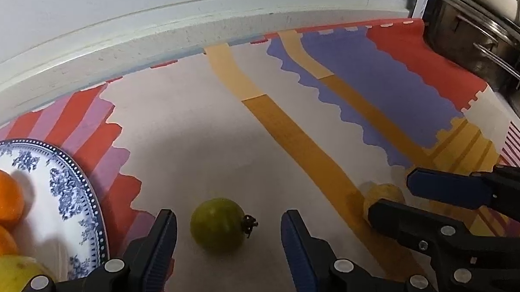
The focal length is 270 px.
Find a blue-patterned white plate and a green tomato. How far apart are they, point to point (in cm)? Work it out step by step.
Blue-patterned white plate: pixel (60, 230), depth ~ 12.4 cm
Green tomato: pixel (220, 224), depth ~ 11.8 cm
Gap in the image plane ~ 9.4 cm
Depth gap = 12.4 - 11.8 = 0.6 cm
Distance = sqrt(gap in the image plane**2 + depth gap**2) = sqrt(9.4**2 + 0.6**2) = 9.4 cm
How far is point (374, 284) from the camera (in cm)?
6.3
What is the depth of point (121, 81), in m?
0.22
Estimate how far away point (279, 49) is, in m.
0.27
